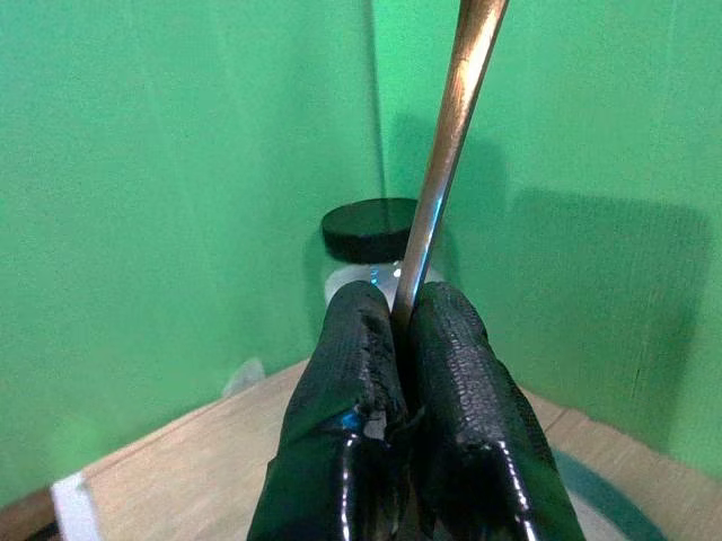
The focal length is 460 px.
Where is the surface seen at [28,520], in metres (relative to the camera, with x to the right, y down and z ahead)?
(-0.251, 0.192, 0.349)

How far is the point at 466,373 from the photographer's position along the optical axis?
2.56 inches

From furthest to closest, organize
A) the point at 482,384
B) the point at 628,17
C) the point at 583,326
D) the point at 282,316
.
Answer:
the point at 282,316, the point at 583,326, the point at 628,17, the point at 482,384

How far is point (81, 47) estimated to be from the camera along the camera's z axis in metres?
0.31

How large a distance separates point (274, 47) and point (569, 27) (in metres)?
0.23

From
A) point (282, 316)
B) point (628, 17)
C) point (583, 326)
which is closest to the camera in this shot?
point (628, 17)

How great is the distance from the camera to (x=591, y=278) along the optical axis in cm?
31.2

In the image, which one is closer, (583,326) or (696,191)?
(696,191)

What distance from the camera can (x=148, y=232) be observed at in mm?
359

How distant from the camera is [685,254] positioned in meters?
0.26

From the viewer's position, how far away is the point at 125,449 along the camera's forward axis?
381 millimetres

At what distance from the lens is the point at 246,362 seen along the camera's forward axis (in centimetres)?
43.0

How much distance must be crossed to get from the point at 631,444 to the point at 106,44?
0.47 meters

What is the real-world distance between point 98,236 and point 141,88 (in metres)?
0.11

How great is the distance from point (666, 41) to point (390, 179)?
9.67 inches

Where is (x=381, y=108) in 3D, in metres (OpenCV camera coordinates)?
(0.020, -0.145, 0.421)

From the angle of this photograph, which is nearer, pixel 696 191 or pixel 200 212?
pixel 696 191

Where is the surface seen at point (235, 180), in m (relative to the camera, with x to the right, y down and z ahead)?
(-0.105, -0.072, 0.385)

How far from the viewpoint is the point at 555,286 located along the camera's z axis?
33.6 cm

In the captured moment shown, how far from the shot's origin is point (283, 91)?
39.0 centimetres

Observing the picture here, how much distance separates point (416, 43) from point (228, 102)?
0.16 m

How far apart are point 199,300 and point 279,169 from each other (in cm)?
13.3

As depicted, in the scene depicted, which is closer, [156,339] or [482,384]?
[482,384]
